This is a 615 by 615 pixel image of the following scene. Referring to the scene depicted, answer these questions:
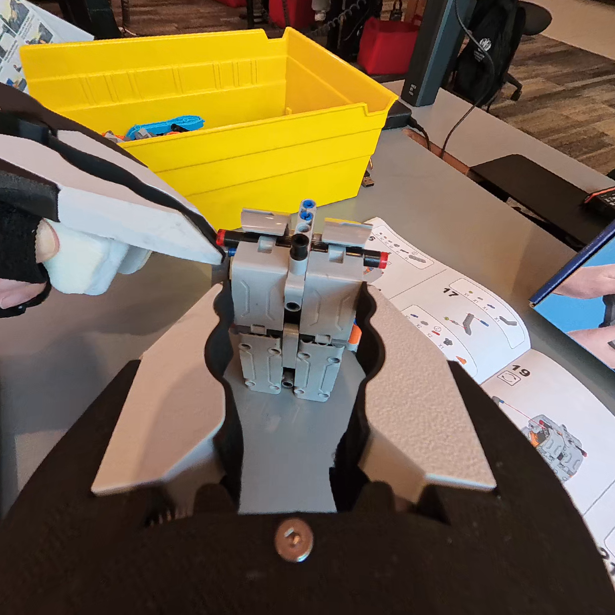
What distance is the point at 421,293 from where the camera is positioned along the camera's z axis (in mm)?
268

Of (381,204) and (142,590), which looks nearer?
(142,590)

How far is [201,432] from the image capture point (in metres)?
0.070

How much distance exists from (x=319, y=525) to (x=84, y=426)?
2.23 inches

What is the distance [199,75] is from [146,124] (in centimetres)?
8.4

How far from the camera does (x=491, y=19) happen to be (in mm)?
1966

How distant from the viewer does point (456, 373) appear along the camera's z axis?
0.087m

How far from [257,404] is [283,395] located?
0.73 inches

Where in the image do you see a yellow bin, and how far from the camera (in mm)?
(247, 164), 265 mm

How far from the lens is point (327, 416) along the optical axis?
213 mm

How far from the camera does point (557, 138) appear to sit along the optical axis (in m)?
2.184

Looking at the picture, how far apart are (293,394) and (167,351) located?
139mm

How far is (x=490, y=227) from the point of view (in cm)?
35.1

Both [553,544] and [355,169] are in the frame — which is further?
[355,169]

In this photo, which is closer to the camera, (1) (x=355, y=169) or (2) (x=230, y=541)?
(2) (x=230, y=541)

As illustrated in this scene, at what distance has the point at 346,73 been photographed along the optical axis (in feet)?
1.070

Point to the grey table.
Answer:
[434,200]

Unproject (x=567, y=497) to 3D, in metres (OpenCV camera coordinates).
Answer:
(0.048, 0.035, 0.060)

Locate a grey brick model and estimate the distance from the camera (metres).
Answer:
[265, 297], 0.144 metres

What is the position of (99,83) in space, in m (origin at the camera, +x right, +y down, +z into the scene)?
(-0.216, -0.232, 0.336)
